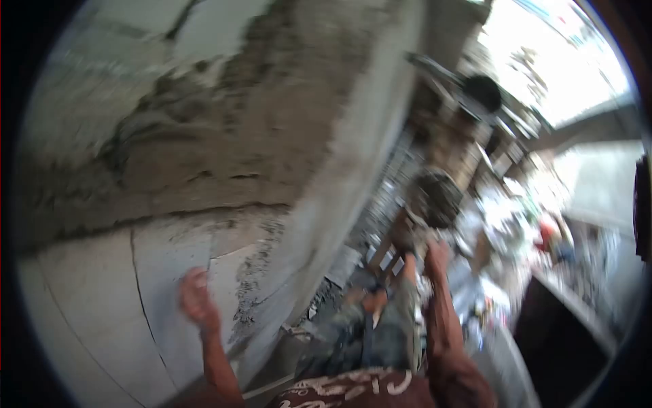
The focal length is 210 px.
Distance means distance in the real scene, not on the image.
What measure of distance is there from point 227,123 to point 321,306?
373.8 cm

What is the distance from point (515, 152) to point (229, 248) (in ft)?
5.514

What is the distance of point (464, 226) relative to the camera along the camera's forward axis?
239.8 centimetres

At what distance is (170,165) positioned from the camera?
0.226 metres

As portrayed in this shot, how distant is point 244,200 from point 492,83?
1096 mm

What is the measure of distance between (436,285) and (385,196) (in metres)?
2.275

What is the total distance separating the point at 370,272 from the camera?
3.721ft

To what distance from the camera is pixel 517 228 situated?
53.75 inches

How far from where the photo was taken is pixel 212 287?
0.484 meters

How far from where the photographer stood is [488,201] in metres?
1.972

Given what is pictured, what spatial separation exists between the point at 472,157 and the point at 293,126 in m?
0.907

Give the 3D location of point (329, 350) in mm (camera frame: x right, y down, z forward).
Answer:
(-5, 441, 535)

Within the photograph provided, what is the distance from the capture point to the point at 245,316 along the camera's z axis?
79.0 cm

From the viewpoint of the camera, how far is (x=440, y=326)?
0.380 meters

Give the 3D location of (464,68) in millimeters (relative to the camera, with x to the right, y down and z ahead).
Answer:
(736, -764, 784)

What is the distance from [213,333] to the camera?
0.304 meters

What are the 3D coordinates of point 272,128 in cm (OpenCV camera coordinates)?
(-12.2, -16.2, 39.9)

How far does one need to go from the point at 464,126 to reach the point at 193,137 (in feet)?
3.781
